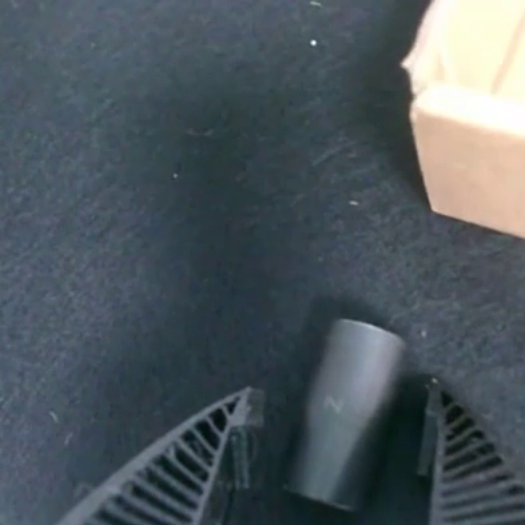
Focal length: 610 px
How wide is the dark sleeve at (345, 413) where the fingers would close on it? [m] No need to be exact. Leave out the unit.

0.02

How long is the dark sleeve at (345, 413) in actual size? [m] No need to be exact. Leave out the unit.

0.04

From this vantage point, how far off is the dark sleeve at (345, 413)? [m] No need to be exact. Leave out the unit.

0.14

